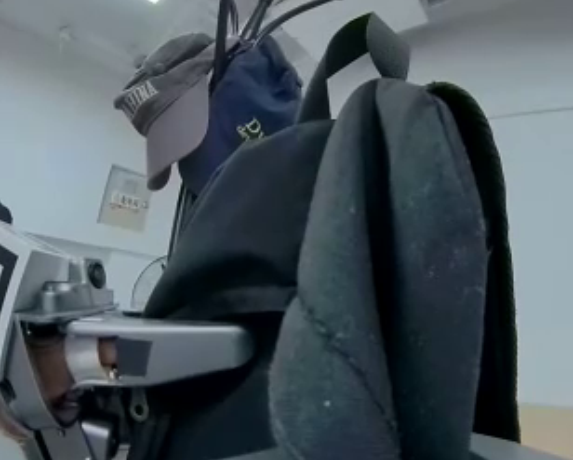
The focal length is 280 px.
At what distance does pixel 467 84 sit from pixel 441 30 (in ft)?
1.905

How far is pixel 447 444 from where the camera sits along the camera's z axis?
0.051 m

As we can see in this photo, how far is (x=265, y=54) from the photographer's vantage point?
0.423 m

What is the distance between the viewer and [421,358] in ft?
0.200

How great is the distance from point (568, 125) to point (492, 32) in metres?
0.833

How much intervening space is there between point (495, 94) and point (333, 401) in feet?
5.535

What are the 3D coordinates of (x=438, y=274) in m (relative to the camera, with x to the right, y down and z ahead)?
(0.039, 0.011, 0.065)

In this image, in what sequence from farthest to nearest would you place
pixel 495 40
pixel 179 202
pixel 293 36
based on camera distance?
pixel 293 36 → pixel 495 40 → pixel 179 202

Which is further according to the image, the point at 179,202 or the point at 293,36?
the point at 293,36

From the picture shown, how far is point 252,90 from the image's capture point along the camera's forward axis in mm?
387

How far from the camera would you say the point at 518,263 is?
2.890 ft

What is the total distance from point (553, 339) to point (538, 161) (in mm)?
810

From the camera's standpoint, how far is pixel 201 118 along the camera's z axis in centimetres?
38.1

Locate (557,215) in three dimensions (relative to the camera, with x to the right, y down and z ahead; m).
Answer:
(1.070, -0.121, 0.803)

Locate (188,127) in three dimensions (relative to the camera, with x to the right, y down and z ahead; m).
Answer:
(-0.126, -0.128, 0.375)

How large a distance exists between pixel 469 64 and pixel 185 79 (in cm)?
165.8

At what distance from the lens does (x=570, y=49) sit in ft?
2.922

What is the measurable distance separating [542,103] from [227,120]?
1.453 metres

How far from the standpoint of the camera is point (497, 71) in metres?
1.180

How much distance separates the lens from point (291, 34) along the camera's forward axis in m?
1.872

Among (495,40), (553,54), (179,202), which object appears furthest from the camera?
(495,40)

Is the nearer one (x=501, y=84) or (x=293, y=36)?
(x=501, y=84)
